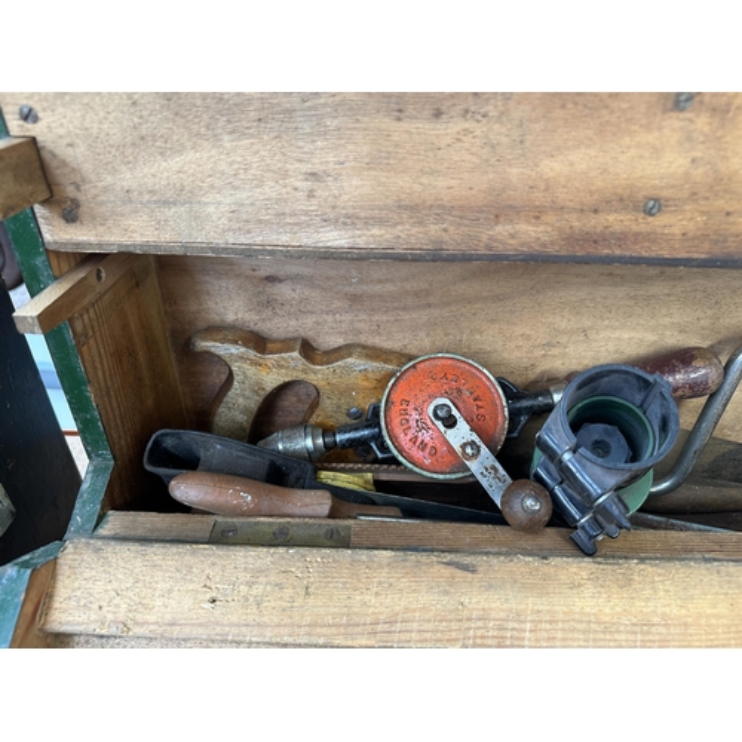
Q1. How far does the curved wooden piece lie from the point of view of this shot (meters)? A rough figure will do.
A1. Approx. 0.75 m.

